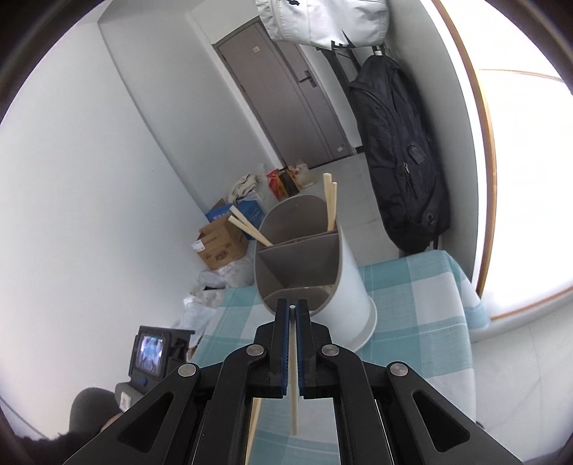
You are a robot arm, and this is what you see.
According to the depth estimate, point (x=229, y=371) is 7 cm from the camera.
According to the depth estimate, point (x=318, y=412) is 20 cm from the camera.
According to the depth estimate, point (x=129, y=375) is 19 cm from the camera.
